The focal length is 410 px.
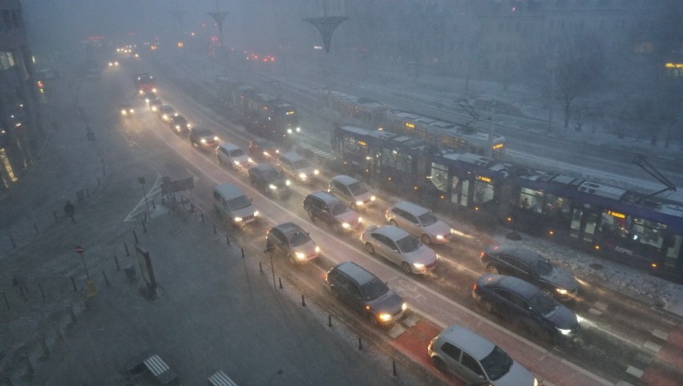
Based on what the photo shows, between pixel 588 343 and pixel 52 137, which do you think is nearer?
pixel 588 343

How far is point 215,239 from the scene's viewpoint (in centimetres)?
2261

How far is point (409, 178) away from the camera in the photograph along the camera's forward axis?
27.4 meters

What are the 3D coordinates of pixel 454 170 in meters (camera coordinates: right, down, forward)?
(6.68, -1.31, 24.45)

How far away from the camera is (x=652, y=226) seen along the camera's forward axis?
17.5 metres

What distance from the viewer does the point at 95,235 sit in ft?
78.2

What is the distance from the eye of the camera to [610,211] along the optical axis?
61.1ft

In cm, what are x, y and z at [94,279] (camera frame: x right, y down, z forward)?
(-1173, 414, 1962)

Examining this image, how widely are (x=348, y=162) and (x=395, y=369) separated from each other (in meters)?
20.2

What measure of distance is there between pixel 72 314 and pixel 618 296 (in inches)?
880

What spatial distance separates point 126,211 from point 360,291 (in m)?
18.4

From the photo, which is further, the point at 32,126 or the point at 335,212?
the point at 32,126

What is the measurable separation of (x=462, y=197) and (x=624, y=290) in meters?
9.34

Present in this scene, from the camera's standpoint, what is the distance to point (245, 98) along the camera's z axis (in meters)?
46.2

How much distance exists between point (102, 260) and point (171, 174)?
40.4 ft

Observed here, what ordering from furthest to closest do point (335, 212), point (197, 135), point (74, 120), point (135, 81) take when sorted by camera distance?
point (135, 81)
point (74, 120)
point (197, 135)
point (335, 212)

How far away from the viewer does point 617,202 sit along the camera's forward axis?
721 inches

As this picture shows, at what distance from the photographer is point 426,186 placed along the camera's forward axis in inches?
1036

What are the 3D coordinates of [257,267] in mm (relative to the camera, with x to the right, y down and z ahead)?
(-4031, 3607, 19844)

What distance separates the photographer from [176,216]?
2556 centimetres

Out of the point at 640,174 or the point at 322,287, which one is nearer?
the point at 322,287

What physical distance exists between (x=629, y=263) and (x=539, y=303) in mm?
7082

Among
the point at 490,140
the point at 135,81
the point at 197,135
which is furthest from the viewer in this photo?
the point at 135,81
